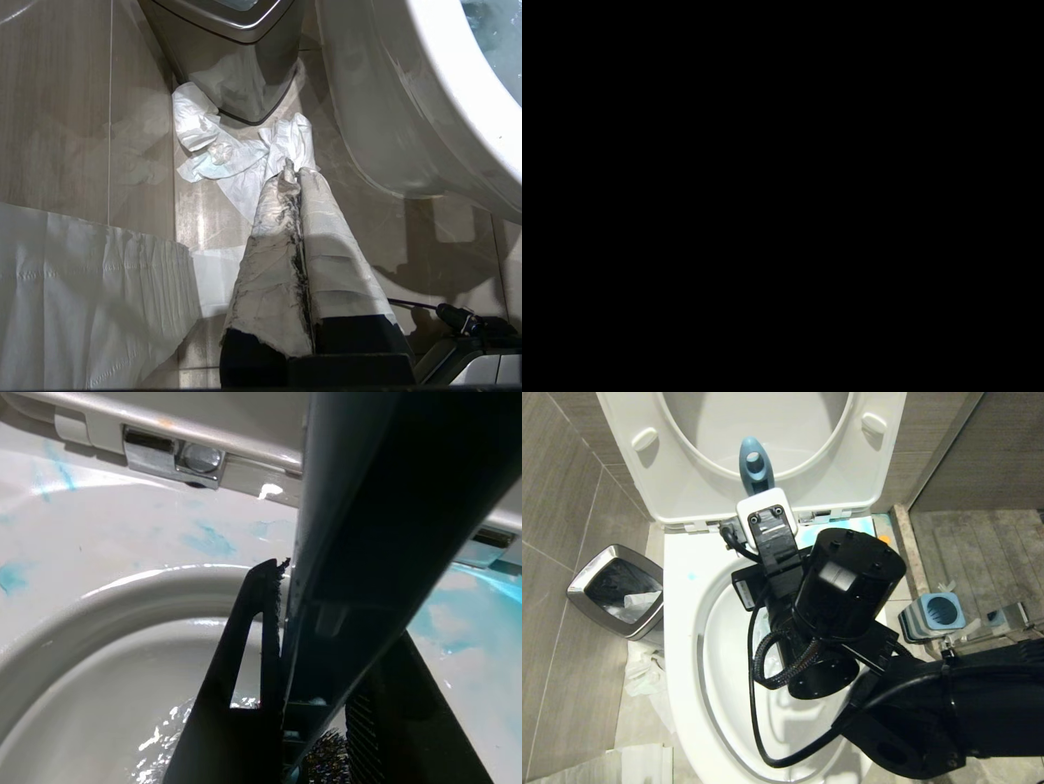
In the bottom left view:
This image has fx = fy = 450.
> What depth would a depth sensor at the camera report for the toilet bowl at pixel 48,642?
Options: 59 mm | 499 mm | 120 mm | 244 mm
244 mm
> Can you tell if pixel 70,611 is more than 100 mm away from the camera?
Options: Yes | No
Yes
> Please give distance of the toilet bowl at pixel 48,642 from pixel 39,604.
21 mm
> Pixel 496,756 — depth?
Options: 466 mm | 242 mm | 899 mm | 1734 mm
242 mm
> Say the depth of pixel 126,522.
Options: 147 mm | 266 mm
266 mm
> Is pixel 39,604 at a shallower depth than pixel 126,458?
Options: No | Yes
Yes
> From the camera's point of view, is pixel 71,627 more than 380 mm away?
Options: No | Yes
No
